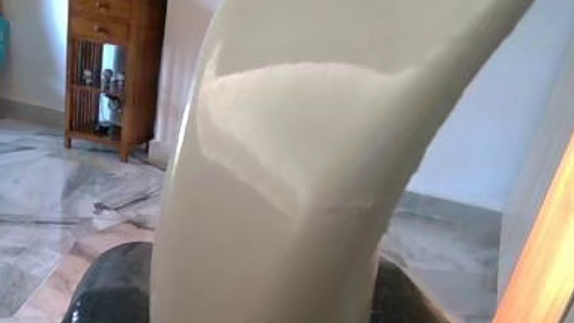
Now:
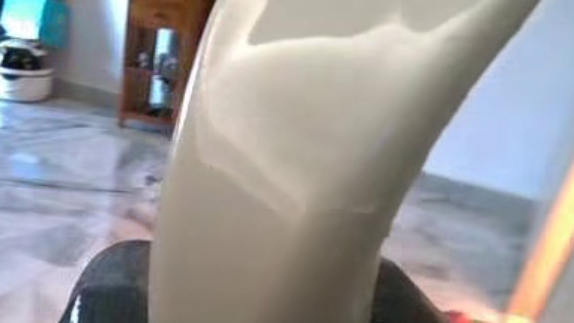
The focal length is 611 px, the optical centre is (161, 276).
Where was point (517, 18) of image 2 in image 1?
on the gripper
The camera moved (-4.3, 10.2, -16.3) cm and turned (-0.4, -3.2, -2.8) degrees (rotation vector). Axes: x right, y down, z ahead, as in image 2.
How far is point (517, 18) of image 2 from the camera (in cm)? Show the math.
In image 1: it moves with the camera, so can't triangulate
Depth by eye ≈ 7.4 cm
